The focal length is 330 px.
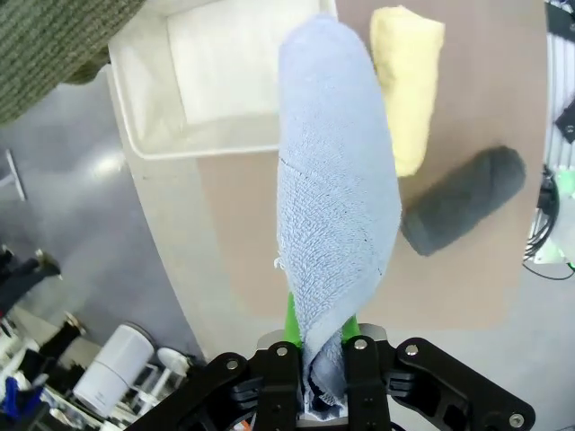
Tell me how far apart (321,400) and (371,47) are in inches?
16.97

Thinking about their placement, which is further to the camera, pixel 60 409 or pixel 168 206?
pixel 60 409

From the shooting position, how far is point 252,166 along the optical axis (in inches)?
21.24

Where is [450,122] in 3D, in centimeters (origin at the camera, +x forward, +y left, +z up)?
(41.8, -24.0, 14.0)

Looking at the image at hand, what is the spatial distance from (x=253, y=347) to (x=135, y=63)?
2175 mm

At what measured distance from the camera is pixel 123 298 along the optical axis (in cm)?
246.6

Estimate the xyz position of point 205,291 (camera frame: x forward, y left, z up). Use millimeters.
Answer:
(2062, 527, -475)

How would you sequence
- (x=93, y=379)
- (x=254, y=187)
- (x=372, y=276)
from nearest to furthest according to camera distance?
(x=372, y=276) < (x=254, y=187) < (x=93, y=379)

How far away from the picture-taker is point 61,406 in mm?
3068

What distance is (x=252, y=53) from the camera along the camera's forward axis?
1.444 ft

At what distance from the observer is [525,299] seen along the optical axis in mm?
1273

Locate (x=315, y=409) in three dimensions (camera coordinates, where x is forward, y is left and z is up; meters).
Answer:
(0.113, -0.012, -0.075)

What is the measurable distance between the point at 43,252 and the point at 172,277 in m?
1.698

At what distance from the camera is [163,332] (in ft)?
8.329

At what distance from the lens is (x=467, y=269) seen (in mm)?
525

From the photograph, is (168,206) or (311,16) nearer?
(311,16)

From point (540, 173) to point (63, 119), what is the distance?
7.672ft

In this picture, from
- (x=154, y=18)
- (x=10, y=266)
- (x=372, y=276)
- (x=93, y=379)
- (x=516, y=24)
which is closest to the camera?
(x=372, y=276)

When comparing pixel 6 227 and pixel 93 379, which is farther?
pixel 6 227

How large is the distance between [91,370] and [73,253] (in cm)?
101.1

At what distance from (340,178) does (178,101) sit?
0.446m

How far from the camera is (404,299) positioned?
594 millimetres

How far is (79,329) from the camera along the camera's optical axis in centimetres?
316.8
